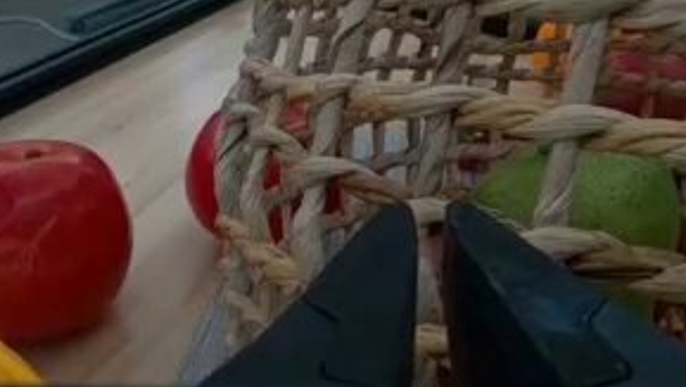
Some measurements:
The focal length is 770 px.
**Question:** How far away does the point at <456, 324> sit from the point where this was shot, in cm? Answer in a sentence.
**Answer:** The point at <456, 324> sits 9.8cm from the camera.

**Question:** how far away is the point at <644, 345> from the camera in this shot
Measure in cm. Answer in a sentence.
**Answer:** Looking through the camera, the point at <644, 345> is about 6.7cm away.

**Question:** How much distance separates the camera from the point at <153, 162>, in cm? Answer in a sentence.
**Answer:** The point at <153, 162> appears at a camera distance of 44.2cm.

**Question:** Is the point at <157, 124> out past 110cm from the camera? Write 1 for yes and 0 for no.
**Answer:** 0

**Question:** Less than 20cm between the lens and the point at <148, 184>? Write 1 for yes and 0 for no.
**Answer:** 0

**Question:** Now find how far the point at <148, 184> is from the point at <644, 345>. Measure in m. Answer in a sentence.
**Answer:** A straight line from the point at <644, 345> to the point at <148, 184> would be 0.379m long.

